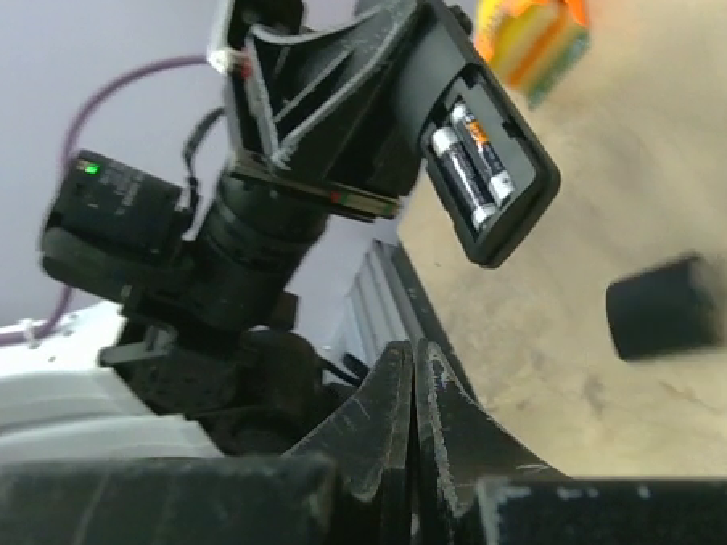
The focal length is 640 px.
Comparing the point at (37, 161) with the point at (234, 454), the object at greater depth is the point at (37, 161).
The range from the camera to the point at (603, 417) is 29.0 cm.
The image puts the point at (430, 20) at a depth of 22.0 cm.
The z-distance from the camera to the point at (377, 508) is 4.4 cm.
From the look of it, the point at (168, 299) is 34.9 cm from the camera.
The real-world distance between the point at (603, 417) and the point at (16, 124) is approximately 59.7 cm.
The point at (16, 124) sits 63.1 cm from the camera.
